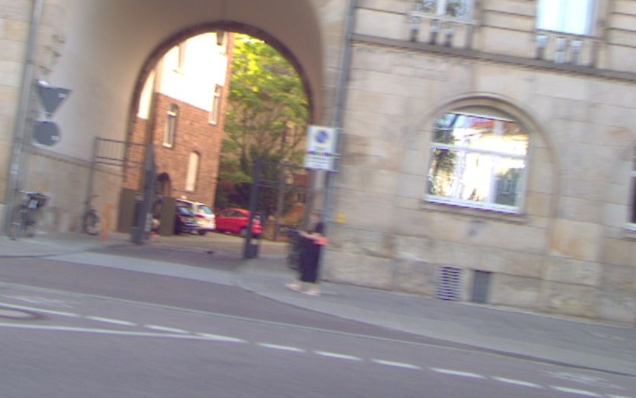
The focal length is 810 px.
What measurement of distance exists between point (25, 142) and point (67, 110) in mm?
3394

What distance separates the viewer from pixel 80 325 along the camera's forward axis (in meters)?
8.46

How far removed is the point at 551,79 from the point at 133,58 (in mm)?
15132

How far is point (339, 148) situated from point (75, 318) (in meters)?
10.5

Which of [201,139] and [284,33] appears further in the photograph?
[201,139]

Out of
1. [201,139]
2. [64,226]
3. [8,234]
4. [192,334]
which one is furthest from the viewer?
[201,139]

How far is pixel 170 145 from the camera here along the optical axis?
4436 cm

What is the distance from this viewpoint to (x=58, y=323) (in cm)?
831

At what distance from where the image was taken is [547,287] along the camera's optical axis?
18.9 meters

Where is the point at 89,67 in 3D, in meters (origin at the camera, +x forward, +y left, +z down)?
(23.34, 6.64, -3.67)

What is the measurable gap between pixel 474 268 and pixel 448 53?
478cm

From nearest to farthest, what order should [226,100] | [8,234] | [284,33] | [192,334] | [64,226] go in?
[192,334]
[8,234]
[64,226]
[284,33]
[226,100]

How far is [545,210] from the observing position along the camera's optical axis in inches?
753

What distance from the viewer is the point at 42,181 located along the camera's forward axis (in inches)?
799

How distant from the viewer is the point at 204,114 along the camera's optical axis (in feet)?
155

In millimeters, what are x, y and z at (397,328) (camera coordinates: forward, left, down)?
(12521, -1207, 1917)

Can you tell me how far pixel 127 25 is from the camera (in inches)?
1002

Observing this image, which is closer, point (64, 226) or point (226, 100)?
point (64, 226)

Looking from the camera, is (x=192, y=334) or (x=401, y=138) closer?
(x=192, y=334)

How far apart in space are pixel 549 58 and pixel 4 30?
41.0 feet

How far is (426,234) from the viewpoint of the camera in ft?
62.1

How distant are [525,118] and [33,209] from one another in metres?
11.9

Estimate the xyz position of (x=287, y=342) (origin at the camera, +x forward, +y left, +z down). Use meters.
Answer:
(9.88, 0.37, 1.68)
